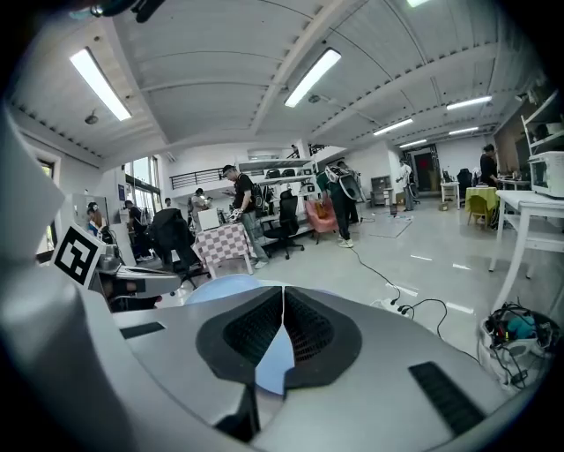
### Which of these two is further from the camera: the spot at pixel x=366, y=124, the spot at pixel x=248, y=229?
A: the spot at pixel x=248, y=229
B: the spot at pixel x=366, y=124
B

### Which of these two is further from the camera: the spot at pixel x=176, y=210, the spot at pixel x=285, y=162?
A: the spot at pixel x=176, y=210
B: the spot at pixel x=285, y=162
B

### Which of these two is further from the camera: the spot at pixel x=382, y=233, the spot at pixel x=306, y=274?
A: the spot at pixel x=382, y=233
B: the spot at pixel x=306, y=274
A

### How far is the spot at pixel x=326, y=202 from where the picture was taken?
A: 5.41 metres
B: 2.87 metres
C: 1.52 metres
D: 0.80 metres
B

